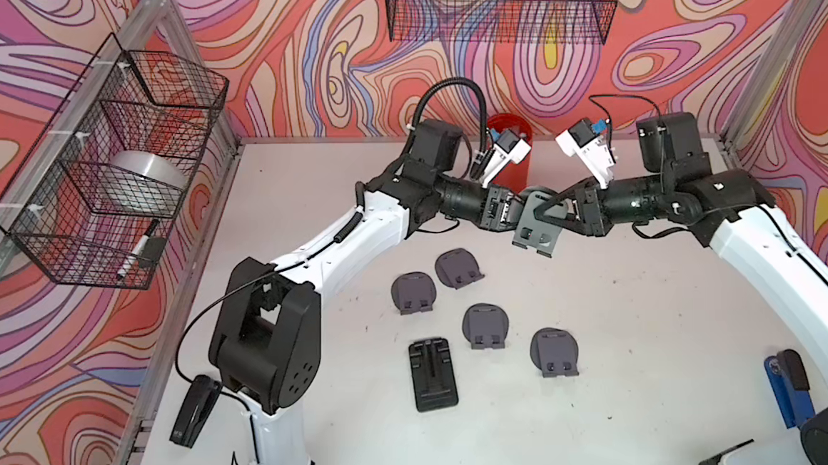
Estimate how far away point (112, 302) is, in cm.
85.1
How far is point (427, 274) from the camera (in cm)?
100.0
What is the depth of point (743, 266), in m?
0.525
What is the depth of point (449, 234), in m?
0.746
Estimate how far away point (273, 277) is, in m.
0.511
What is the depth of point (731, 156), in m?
1.258
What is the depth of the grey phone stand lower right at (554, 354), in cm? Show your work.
Actual span ≈ 8.9 cm
Opposite edges: (528, 354), (581, 354)
Span in the image = 581 - 528 = 53 px
Focal length ≈ 520 px
Depth = focal length * actual span / span in the image = 520 * 8.9 / 53 = 87.3 cm
